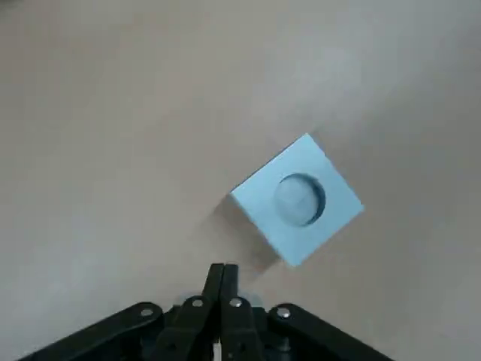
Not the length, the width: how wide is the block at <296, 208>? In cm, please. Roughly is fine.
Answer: 9 cm
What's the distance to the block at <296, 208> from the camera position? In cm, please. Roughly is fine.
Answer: 29 cm
